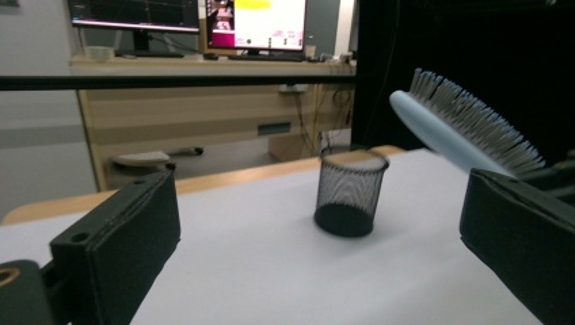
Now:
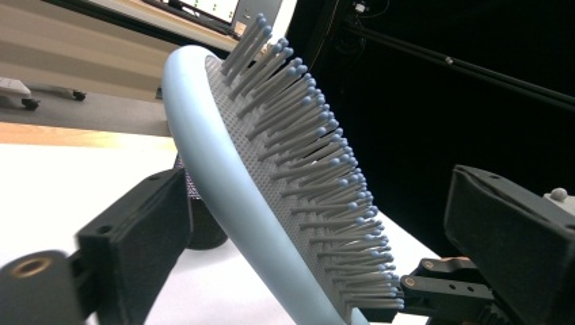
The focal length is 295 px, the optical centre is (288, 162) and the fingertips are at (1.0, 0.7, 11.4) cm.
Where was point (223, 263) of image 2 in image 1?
[385, 243]
